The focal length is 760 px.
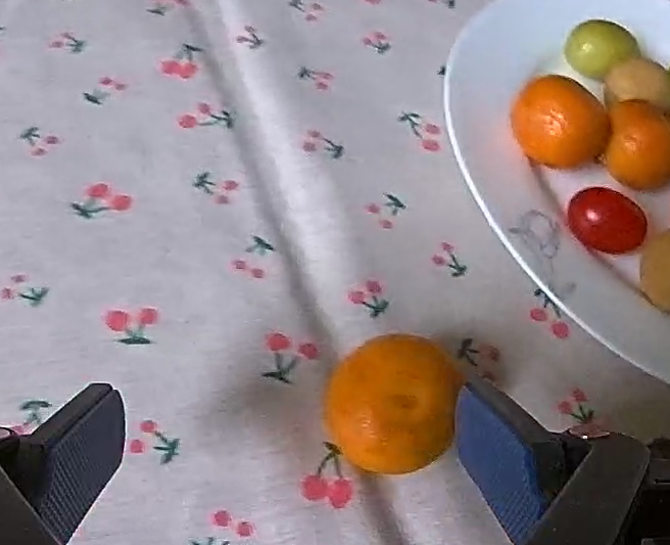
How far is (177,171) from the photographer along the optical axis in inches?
9.35

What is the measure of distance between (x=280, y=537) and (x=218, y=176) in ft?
0.377

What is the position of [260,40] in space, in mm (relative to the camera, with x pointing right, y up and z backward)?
(-27, 87, -275)

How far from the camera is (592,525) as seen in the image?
0.260 feet

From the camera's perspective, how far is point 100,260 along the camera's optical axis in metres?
0.215

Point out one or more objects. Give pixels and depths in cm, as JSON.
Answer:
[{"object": "loose orange", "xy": [393, 404], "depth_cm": 17.6}]

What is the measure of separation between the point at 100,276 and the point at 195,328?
1.27 inches

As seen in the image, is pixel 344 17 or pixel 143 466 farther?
pixel 344 17

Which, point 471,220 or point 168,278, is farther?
point 471,220

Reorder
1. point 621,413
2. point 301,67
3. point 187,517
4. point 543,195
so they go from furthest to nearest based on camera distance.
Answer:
point 301,67
point 543,195
point 621,413
point 187,517

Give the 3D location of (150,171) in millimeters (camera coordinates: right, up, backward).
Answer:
(-58, 32, -236)

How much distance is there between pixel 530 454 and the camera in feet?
0.351

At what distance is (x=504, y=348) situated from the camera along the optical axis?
21.9 cm

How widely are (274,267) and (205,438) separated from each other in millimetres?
57

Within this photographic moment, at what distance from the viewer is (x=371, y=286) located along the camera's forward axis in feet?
0.733

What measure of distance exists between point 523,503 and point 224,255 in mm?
136

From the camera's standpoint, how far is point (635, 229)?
8.97 inches

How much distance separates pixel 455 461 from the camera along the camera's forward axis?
196 millimetres
